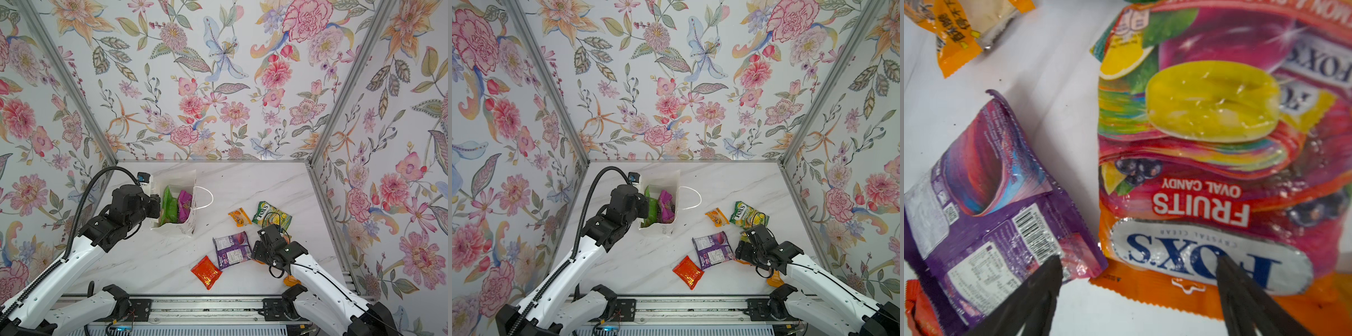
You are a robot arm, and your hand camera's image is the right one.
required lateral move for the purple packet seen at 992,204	left
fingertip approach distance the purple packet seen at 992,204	3.5 cm
